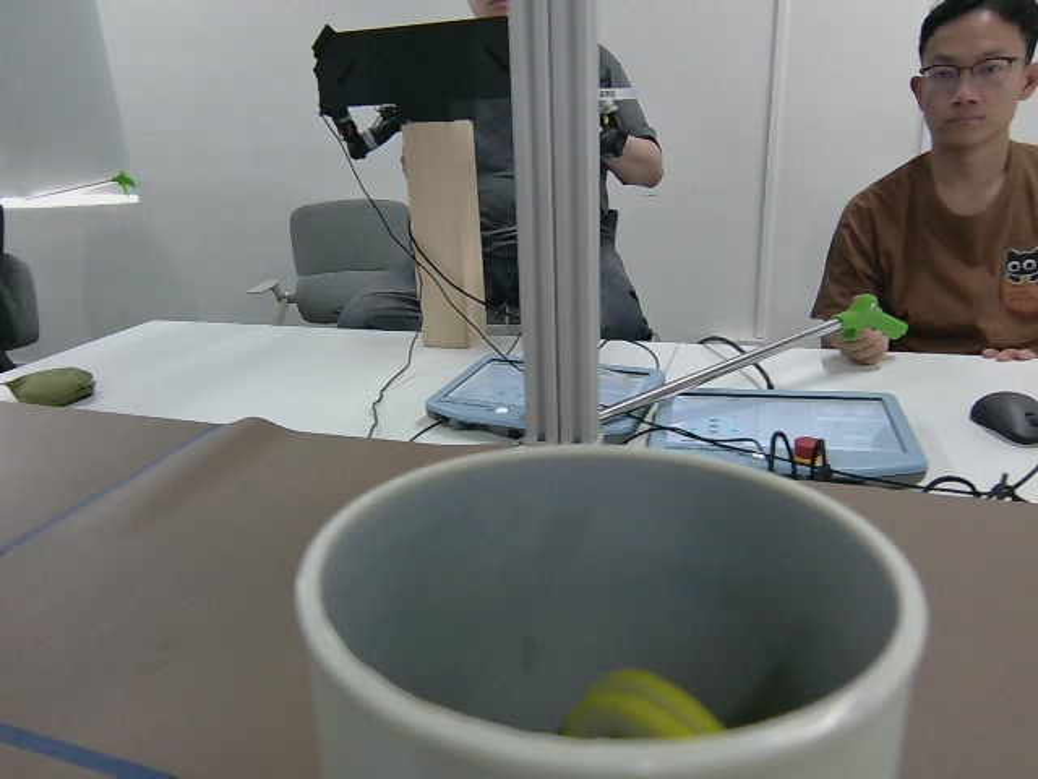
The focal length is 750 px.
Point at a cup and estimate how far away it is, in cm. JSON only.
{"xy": [477, 588], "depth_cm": 14.3}
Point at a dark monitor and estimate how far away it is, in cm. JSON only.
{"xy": [427, 68], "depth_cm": 121.5}
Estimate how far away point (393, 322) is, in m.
1.553
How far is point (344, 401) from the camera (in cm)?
116.8
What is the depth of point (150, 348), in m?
1.507
